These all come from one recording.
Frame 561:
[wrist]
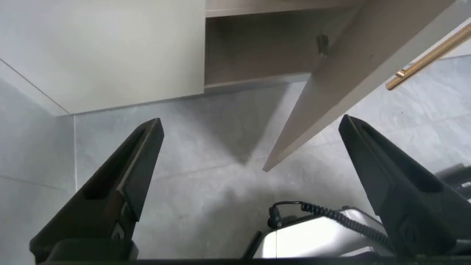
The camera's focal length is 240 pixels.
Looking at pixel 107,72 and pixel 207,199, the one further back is pixel 207,199.
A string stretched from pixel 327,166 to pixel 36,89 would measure 83.4 cm.
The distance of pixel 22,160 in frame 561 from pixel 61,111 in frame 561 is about 16.4 cm.
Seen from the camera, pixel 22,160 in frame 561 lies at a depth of 50.4 cm.
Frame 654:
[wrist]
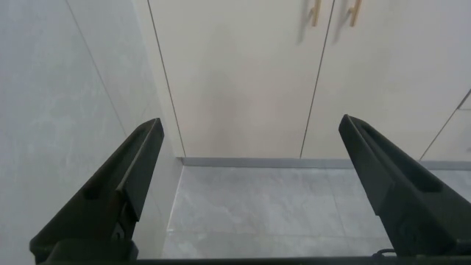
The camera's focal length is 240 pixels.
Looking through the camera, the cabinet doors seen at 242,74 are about 59.4 cm away.
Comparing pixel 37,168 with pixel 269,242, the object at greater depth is pixel 269,242.
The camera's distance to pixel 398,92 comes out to 61.6 cm.
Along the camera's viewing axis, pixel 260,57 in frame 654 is 56.5 cm out.
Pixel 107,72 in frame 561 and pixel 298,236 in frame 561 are 56.5 cm apart.
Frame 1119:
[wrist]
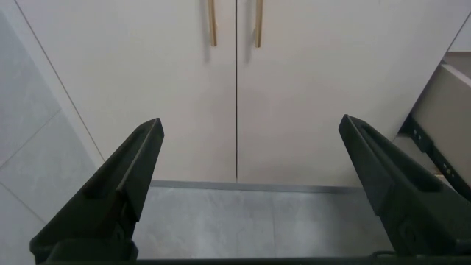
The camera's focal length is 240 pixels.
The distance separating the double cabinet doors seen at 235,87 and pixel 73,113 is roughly 39.7 cm.
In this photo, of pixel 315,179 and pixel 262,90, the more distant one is pixel 315,179.
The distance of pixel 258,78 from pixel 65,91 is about 42.8 cm.
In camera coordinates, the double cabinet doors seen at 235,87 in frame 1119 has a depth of 50.1 cm.
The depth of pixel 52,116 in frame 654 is 30.5 cm.
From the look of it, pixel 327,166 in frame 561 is 82.2 cm from the camera.
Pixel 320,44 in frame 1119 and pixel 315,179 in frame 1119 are 39.7 cm apart.
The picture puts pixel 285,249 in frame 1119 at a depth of 67.2 cm.
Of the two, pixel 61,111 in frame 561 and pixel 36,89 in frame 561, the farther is pixel 61,111 in frame 561.
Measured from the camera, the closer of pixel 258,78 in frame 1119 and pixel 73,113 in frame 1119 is pixel 258,78 in frame 1119.
